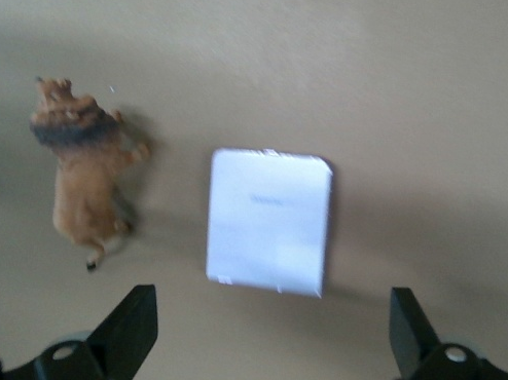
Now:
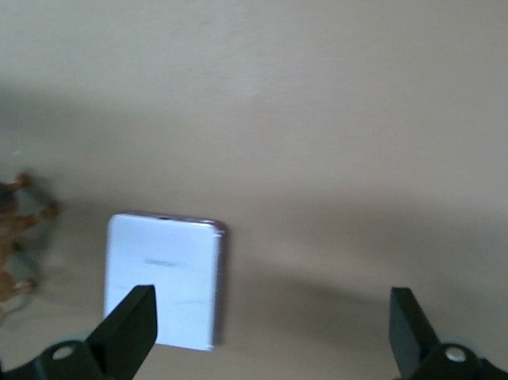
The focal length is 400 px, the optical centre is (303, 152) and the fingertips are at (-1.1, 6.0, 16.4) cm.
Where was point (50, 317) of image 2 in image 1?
[148, 261]
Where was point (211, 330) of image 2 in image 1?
[321, 275]
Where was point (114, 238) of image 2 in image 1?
[217, 176]
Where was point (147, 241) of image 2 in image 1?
[252, 178]
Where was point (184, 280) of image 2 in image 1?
[293, 220]
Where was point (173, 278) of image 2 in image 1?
[280, 218]
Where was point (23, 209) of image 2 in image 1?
[124, 143]
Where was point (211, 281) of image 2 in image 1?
[322, 221]
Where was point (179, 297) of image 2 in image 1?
[287, 238]
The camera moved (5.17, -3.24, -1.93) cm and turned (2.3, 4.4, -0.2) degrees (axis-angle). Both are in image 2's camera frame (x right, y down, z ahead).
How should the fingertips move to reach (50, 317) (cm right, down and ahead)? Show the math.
Match in image 1: (148, 261)
Lens distortion: small
With the camera's turn undone = (148, 261) rotated by (-2.3, -4.4, 0.2) degrees = (109, 282)
Shift in x = 109 - 50 = 59 px
Pixels from centre = 109 - 303 = -194 px
Depth = (focal length * move right - pixels from centre * move ahead) / shift = (400 * 5.17 - (-194) * (-1.93)) / 59 = (2068 - 374.42) / 59 = 1693.58 / 59 = 28.7 cm
Right of the camera ~ -18.4 cm
Down from the camera ~ 12.1 cm
Offset = (right, down, depth) - fingertips = (-18.4, 12.1, 28.7) - (-1.1, 6.0, 16.4) = (-17.3, 6.1, 12.3) cm
Would the fingertips close on that exact spot? no
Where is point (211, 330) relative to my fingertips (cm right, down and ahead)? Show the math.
Match in image 1: (321, 275)
Lens distortion: small
With the camera's turn undone = (321, 275) rotated by (-2.3, -4.4, 0.2) degrees = (290, 293)
Shift in x = 290 - 211 = 79 px
Pixels from centre = 290 - 303 = -13 px
Depth = (focal length * move right - pixels from centre * move ahead) / shift = (400 * 5.17 - (-13) * (-1.93)) / 79 = (2068 - 25.09) / 79 = 2042.91 / 79 = 25.9 cm
Right of the camera = (x - centre x) * depth / focal length = (211 - 303) * 25.9 / 400 = -6.0 cm
Down from the camera = (y - centre y) * depth / focal length = (330 - 152) * 25.9 / 400 = 11.5 cm
Offset = (right, down, depth) - fingertips = (-6.0, 11.5, 25.9) - (-1.1, 6.0, 16.4) = (-4.9, 5.5, 9.5) cm
Would the fingertips close on that exact spot? no
